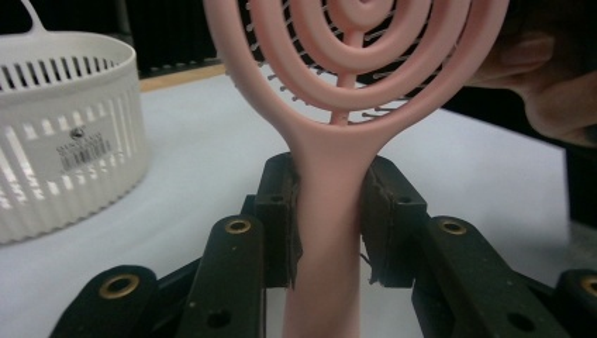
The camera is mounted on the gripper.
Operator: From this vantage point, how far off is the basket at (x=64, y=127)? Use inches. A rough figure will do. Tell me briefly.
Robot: It's 7 in away.
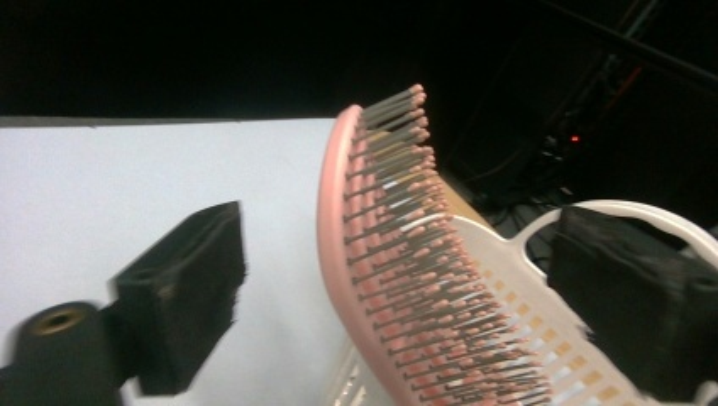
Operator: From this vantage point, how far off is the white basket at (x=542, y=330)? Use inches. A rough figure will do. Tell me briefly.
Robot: It's 7 in away.
